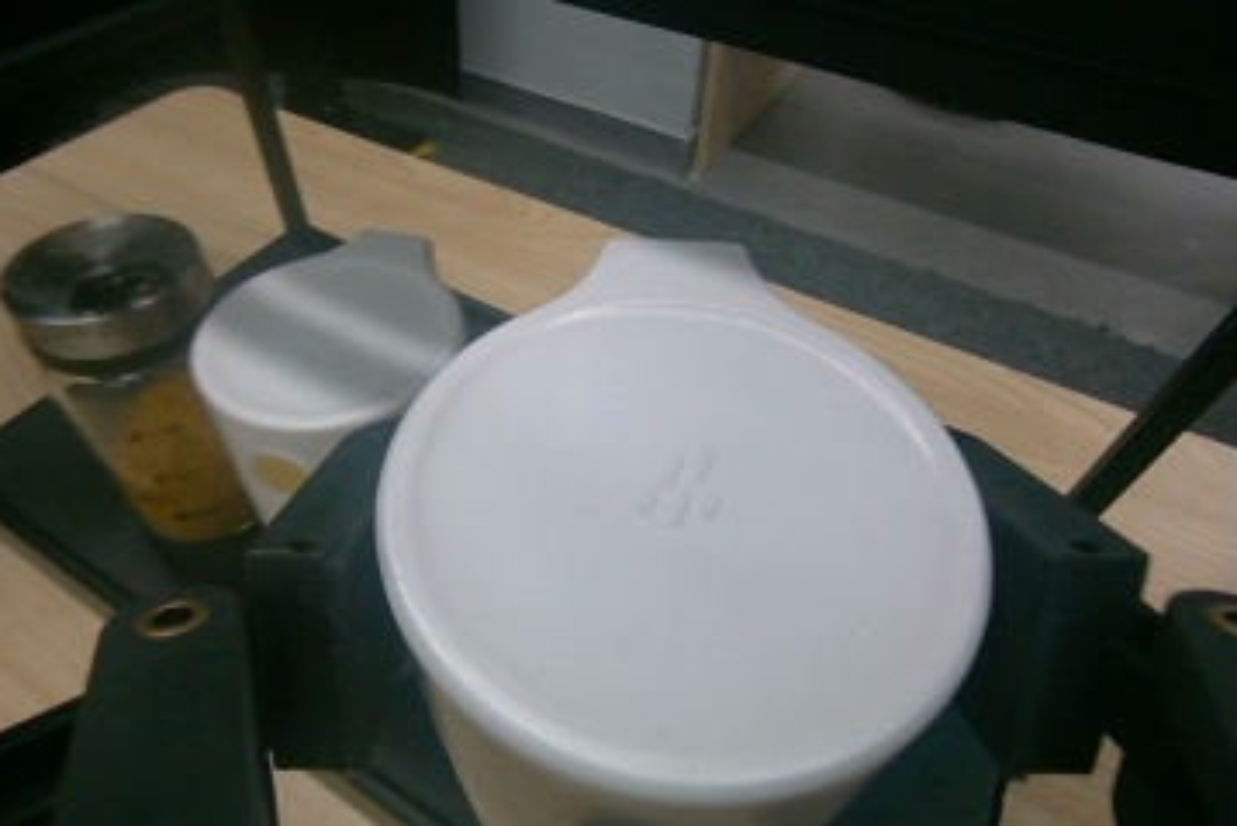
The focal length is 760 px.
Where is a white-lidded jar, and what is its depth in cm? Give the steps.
Position in the image: (685, 533)
Opposite edges: (378, 533), (986, 533)
Size in the image = 986 - 378 = 608 px
Real size ~ 6.0 cm
Depth = focal length * real size / size in the image = 760 * 6.0 / 608 = 7.5 cm
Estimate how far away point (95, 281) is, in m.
0.240
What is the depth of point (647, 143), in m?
1.690
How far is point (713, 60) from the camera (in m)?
1.513
